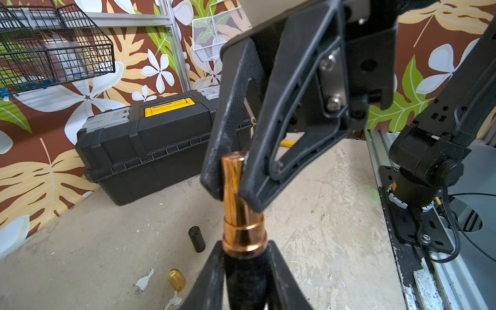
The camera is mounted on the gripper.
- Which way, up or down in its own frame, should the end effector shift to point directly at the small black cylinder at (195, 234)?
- down
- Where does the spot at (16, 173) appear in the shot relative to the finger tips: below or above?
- above
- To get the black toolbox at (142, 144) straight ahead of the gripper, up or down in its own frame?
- down
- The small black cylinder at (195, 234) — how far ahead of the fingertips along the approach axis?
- roughly 148mm
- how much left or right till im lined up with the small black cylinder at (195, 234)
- left: 89mm
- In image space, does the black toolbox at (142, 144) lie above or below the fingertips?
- above
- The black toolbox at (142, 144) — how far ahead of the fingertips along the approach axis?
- roughly 293mm
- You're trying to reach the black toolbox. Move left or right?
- left
